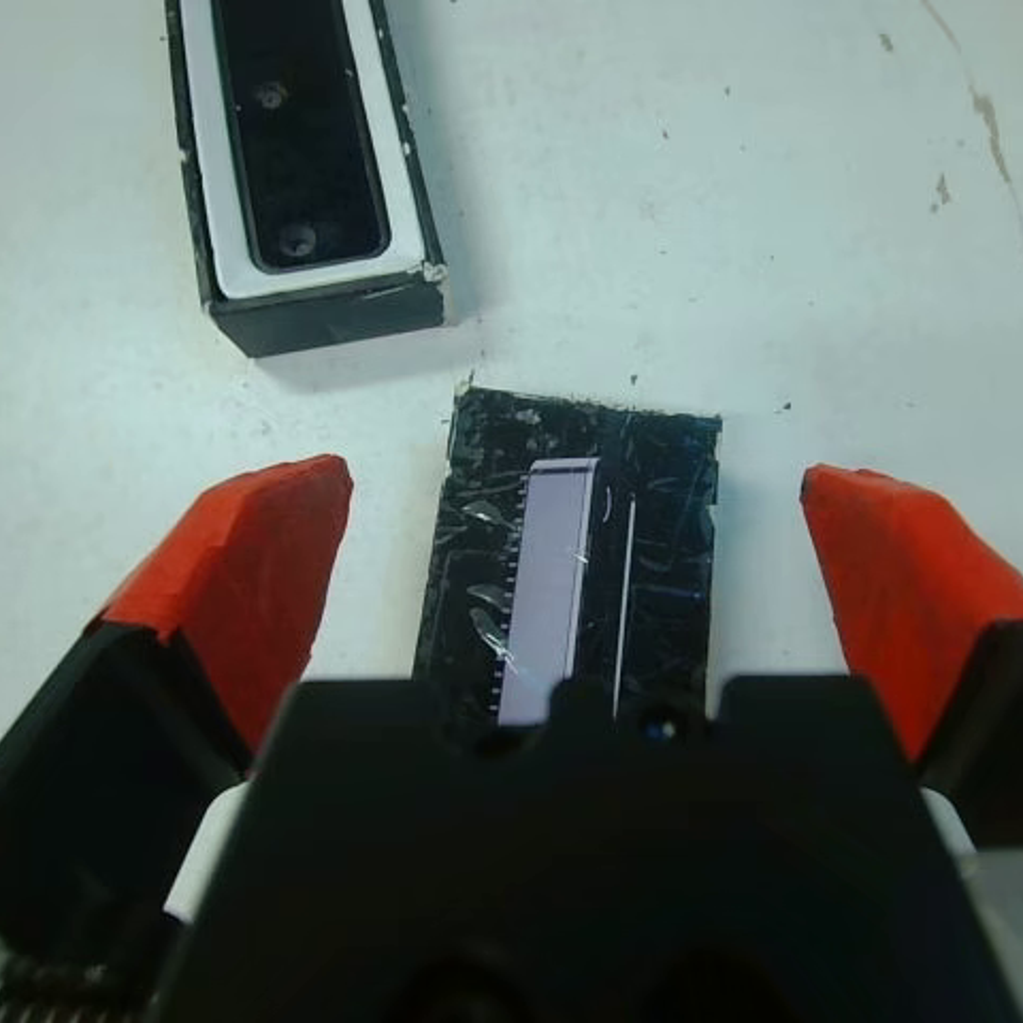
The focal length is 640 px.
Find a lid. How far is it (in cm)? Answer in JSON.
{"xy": [651, 499], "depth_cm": 12.7}
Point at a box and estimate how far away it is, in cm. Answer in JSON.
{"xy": [214, 205], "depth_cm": 13.7}
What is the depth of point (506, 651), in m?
0.120
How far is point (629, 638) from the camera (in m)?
0.121
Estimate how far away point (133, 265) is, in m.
0.158
